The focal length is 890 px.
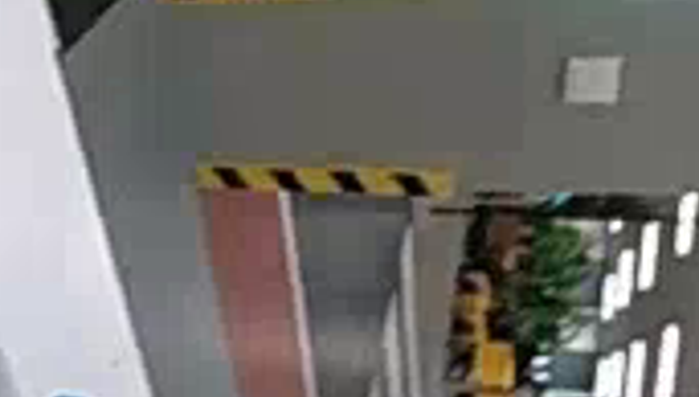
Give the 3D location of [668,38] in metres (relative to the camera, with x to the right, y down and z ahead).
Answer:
(0.775, -0.397, 2.318)

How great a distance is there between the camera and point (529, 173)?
2.582m

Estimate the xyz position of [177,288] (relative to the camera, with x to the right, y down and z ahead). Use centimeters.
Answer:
(-54.6, 28.4, 275.8)

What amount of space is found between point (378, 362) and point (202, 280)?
3458 mm

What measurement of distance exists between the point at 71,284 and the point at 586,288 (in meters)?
10.207

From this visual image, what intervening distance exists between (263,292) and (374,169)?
1.206 meters

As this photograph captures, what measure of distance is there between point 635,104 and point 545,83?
23.1 cm

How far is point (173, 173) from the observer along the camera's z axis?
2.680 metres

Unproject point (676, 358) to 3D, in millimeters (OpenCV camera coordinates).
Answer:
(2655, 1316, 7814)

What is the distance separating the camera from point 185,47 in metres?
2.539

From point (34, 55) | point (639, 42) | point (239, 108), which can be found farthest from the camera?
point (239, 108)

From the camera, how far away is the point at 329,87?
253.8cm

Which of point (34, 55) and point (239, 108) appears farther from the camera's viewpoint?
point (239, 108)

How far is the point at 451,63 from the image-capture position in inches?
96.02

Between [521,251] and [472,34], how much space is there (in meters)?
8.097

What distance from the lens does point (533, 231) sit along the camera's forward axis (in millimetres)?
10192

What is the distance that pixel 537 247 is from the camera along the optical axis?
1023.9cm

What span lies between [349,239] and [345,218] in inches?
6.34

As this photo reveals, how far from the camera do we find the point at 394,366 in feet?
22.567

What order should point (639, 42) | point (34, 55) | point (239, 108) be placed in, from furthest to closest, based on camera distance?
1. point (239, 108)
2. point (639, 42)
3. point (34, 55)

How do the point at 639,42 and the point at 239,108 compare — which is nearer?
the point at 639,42

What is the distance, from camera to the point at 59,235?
0.540 metres

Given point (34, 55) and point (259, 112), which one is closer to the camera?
point (34, 55)
